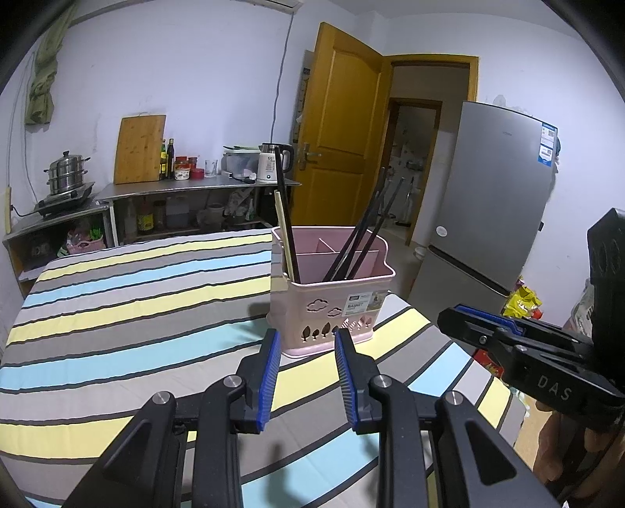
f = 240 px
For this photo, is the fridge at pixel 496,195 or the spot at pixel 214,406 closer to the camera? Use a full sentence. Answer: Looking at the fridge at pixel 496,195 and the spot at pixel 214,406, the camera sits closer to the spot at pixel 214,406.
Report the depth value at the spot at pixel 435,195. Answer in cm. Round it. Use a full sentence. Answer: The scene depth at the spot at pixel 435,195 is 258 cm.
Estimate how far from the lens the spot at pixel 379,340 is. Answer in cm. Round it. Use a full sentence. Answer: The spot at pixel 379,340 is at a depth of 34 cm.
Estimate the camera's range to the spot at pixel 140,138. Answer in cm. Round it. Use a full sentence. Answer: The camera is separated from the spot at pixel 140,138 by 103 cm.
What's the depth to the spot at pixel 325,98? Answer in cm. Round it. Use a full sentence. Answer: Measured from the camera, the spot at pixel 325,98 is 131 cm away.
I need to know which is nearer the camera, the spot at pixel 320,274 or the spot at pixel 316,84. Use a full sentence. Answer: Comparing how far the spot at pixel 320,274 and the spot at pixel 316,84 are from the camera, the nearer is the spot at pixel 320,274.
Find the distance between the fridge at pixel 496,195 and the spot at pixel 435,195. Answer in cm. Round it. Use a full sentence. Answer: The Euclidean distance from the fridge at pixel 496,195 to the spot at pixel 435,195 measures 209 cm.
